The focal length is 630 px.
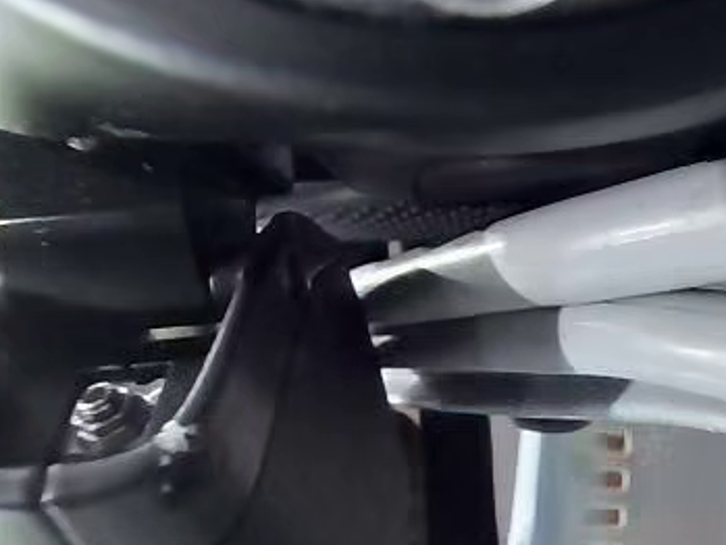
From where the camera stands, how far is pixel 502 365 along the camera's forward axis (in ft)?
0.251

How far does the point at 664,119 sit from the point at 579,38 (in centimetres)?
1.1

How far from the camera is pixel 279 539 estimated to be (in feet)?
0.201

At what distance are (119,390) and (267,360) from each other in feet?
0.050

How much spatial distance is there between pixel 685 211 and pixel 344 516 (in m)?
0.049

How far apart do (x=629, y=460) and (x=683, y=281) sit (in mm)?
170

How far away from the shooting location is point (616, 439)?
8.06 inches

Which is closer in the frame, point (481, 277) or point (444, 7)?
point (444, 7)

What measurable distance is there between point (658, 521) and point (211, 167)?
208mm

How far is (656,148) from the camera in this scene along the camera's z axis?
0.059 meters

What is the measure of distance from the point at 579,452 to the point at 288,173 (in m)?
0.167

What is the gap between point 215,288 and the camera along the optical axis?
0.068m

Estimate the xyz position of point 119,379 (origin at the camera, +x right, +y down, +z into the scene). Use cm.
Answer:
(-2.5, 1.1, 6.8)

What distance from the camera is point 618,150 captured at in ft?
0.196

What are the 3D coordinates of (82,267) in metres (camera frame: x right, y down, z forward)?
(-0.028, 0.000, 0.067)

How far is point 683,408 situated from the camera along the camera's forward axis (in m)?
0.066

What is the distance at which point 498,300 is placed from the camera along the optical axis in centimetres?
7.2

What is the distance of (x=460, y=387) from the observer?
88 millimetres

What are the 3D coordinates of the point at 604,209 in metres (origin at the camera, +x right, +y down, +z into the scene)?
(0.025, -0.007, 0.063)
